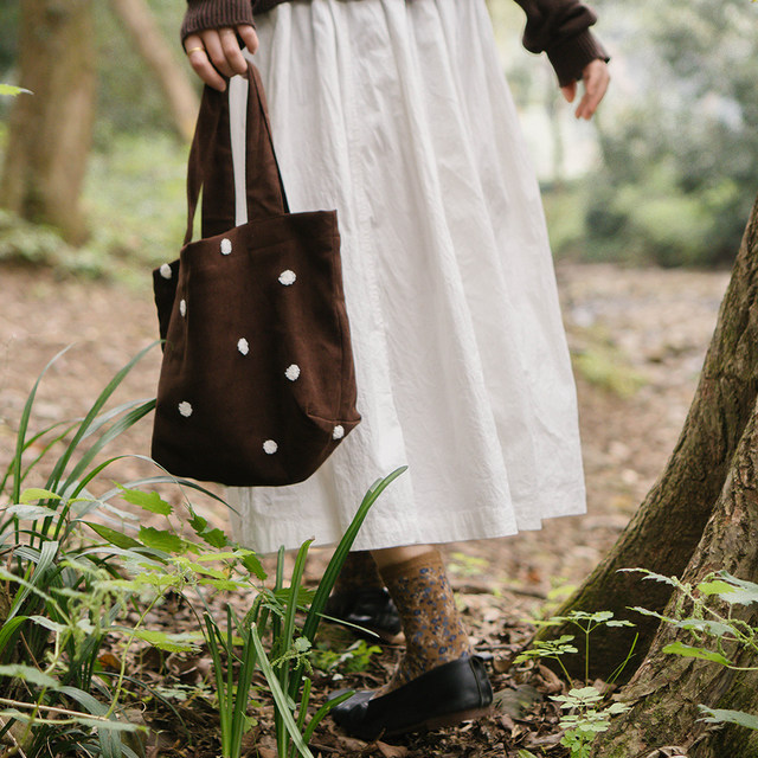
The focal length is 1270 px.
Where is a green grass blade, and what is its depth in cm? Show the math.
Pixel: (338, 567)
Edges: (288, 693), (404, 466)
Span in the image = √((404 − 288)² + (693 − 466)²) = 255 px
True span ≈ 31.9 cm
Distance from the camera = focal length × true span ÷ span in the image = 1270 × 31.9 ÷ 255 = 158.9 cm
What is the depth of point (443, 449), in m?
1.777
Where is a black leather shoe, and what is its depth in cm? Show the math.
Pixel: (419, 701)
Edges: (338, 723), (489, 683)
Span in the image = √((489 − 338)² + (723 − 683)²) = 156 px
True span ≈ 21.3 cm
Distance from the camera = focal length × true span ÷ span in the image = 1270 × 21.3 ÷ 156 = 173.4 cm
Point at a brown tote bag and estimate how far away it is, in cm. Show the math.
Pixel: (249, 321)
Edges: (249, 72), (256, 485)
Span in the image = √((256 − 249)² + (485 − 72)²) = 413 px
True span ≈ 52.6 cm
Distance from the camera = focal length × true span ÷ span in the image = 1270 × 52.6 ÷ 413 = 161.7 cm
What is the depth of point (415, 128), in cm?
175.4
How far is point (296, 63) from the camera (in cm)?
175.6
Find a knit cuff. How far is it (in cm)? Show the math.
Pixel: (575, 56)
Edges: (556, 70), (598, 40)
Span in the image = √((598 − 556)² + (70 − 40)²) = 52 px
True span ≈ 8.0 cm
Distance from the camera = focal length × true span ÷ span in the image = 1270 × 8.0 ÷ 52 = 195.4 cm
